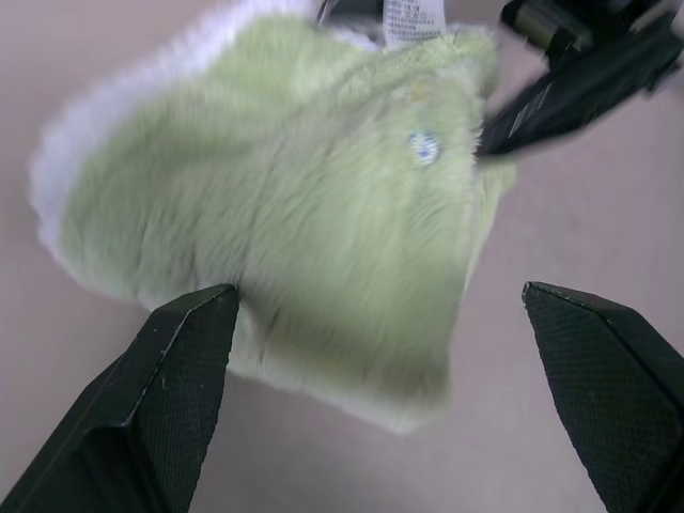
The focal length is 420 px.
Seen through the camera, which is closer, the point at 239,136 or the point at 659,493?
the point at 659,493

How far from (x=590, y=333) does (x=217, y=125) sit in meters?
0.108

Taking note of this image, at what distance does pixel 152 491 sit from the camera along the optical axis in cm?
6.1

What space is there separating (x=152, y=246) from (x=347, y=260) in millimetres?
48

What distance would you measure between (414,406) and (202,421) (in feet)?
0.169

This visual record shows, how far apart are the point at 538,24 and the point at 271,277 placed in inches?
5.06

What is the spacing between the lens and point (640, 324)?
0.074m

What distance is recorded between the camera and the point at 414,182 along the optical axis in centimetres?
11.1

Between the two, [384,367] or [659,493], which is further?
[384,367]

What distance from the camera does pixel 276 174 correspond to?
10.5 cm

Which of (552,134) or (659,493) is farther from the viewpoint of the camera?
(552,134)

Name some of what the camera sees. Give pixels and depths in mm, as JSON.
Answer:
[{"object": "towel", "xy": [290, 214], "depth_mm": 101}]

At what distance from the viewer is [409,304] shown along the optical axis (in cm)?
10.6

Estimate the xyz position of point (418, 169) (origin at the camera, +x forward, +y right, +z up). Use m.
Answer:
(0.113, 0.020, 0.024)

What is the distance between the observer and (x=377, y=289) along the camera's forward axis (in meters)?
0.105

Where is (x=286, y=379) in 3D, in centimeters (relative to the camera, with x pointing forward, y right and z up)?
(10.6, -1.4, -3.1)

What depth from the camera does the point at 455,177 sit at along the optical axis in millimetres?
114

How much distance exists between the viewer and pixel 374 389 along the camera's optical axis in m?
0.103
